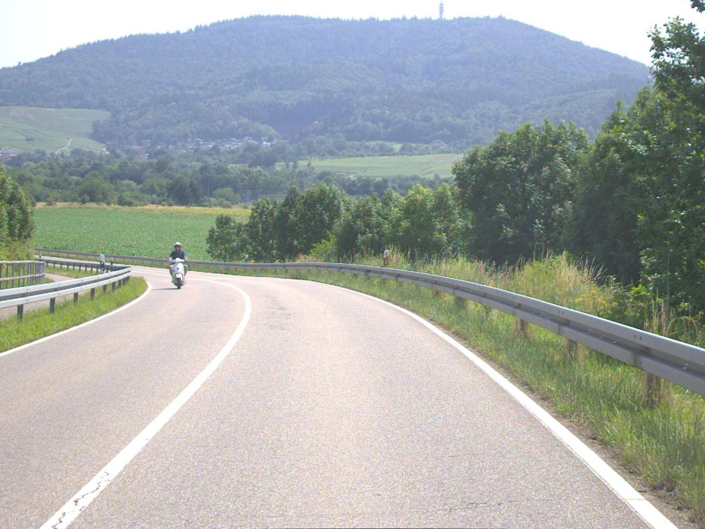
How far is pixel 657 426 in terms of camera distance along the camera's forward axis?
1048cm

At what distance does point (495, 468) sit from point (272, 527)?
2297 mm

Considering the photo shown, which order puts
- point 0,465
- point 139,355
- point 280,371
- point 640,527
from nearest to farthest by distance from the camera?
point 640,527 → point 0,465 → point 280,371 → point 139,355

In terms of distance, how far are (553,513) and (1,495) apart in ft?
10.7

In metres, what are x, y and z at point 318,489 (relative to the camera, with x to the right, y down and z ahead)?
(-0.20, 1.32, 8.87)

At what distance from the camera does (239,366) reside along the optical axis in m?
18.1

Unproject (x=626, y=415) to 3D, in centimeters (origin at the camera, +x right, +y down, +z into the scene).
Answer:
(204, 112, 1122)

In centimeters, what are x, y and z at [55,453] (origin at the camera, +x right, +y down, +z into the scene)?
(-209, 133, 1067)

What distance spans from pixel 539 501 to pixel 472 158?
41.5 meters

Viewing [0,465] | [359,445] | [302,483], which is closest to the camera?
[302,483]

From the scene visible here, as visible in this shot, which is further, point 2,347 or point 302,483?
point 2,347

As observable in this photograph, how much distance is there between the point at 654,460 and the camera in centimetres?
959

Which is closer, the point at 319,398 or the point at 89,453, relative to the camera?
the point at 89,453

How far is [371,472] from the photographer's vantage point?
963cm

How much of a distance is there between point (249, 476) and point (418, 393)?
202 inches

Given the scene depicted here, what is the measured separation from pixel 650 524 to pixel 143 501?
2842 millimetres

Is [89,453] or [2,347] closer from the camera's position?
[89,453]

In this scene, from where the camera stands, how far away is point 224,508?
8.45 meters

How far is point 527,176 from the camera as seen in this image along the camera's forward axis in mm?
47245

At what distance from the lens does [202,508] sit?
843 cm

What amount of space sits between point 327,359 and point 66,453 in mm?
8345

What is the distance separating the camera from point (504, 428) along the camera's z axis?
11.7m

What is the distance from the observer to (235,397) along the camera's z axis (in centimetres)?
1450
